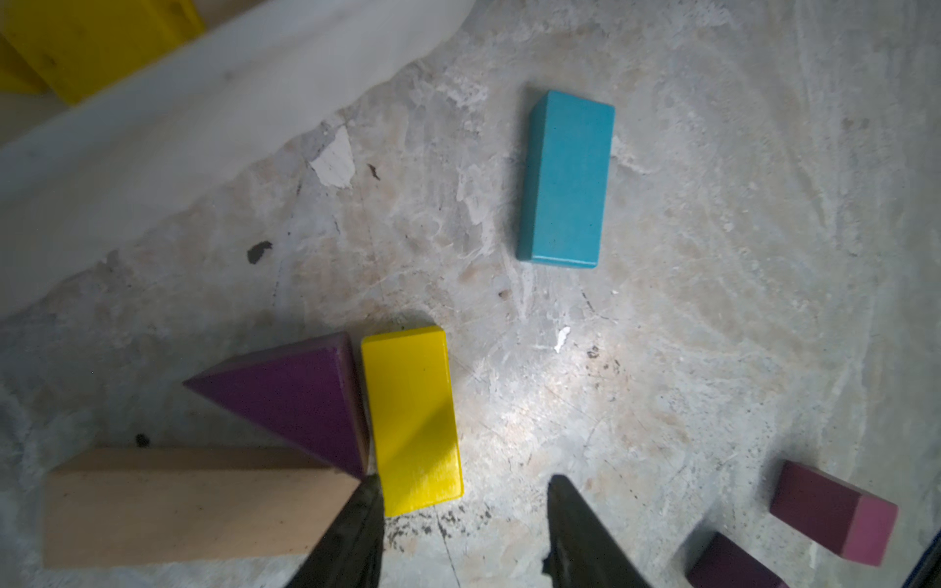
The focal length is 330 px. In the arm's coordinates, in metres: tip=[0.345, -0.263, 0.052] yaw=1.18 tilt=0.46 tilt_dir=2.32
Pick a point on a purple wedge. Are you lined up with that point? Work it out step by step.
Purple wedge: pixel (290, 403)
Where the gripper would land: (449, 440)
Error right in the image ≈ -0.048 m
Error up in the image ≈ 0.022 m
Image right, in the arm's axes = (cos(yaw), sin(yaw)) = (cos(1.18), sin(1.18)) = (0.381, 0.925)
Image up, in the arm's axes = (-sin(yaw), cos(yaw)) = (-0.925, 0.381)
Move = error right * image right + error up * image up = -0.048 * (0.381, 0.925) + 0.022 * (-0.925, 0.381) = (-0.039, -0.036) m
Target = tip + move = (0.345, -0.263) + (-0.039, -0.036) = (0.306, -0.299) m
Distance to move = sqrt((-0.039)^2 + (-0.036)^2) = 0.053 m
Lined up (within 0.02 m)? 0.053 >= 0.02, so no
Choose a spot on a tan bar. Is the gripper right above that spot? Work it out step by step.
Tan bar: pixel (194, 503)
Where the gripper would land: (449, 440)
Error right in the image ≈ -0.083 m
Error up in the image ≈ -0.011 m
Image right, in the arm's axes = (cos(yaw), sin(yaw)) = (cos(1.18), sin(1.18)) = (0.381, 0.925)
Image up, in the arm's axes = (-sin(yaw), cos(yaw)) = (-0.925, 0.381)
Move = error right * image right + error up * image up = -0.083 * (0.381, 0.925) + (-0.011) * (-0.925, 0.381) = (-0.021, -0.081) m
Target = tip + move = (0.345, -0.263) + (-0.021, -0.081) = (0.324, -0.344) m
Distance to move = sqrt((-0.021)^2 + (-0.081)^2) = 0.084 m
Lined up (within 0.02 m)? 0.084 >= 0.02, so no
